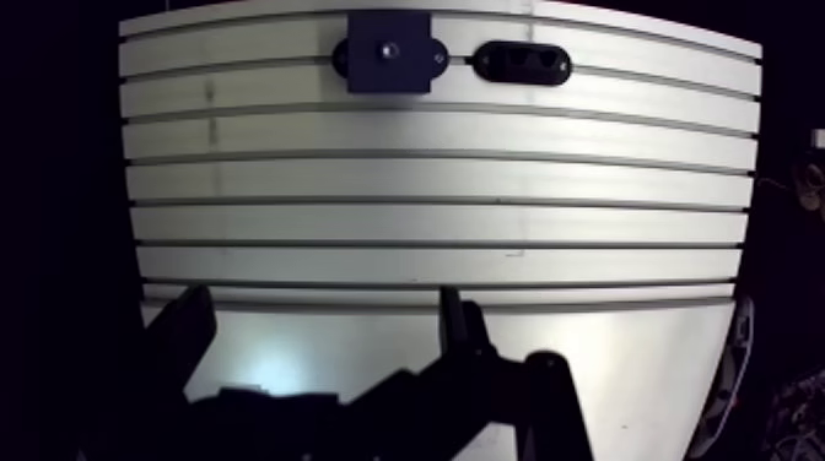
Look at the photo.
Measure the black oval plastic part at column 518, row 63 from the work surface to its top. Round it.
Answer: about 4 centimetres
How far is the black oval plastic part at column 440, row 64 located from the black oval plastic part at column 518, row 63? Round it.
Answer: about 8 centimetres
